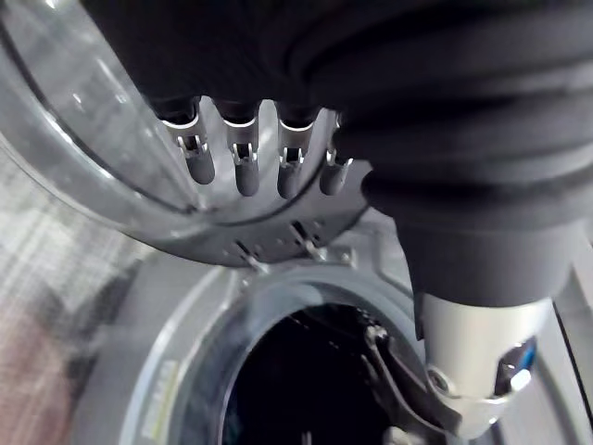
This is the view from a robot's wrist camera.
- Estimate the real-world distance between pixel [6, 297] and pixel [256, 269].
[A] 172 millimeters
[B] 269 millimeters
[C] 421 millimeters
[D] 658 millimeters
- C
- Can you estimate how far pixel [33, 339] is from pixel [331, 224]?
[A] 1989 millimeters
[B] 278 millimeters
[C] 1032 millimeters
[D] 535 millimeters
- D
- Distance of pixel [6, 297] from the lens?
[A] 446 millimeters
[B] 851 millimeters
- A
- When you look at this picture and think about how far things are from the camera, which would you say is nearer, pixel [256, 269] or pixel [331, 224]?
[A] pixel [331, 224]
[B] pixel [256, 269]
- A
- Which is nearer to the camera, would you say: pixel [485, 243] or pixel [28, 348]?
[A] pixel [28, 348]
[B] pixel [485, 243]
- B
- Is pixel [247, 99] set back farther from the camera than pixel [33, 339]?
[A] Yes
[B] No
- B
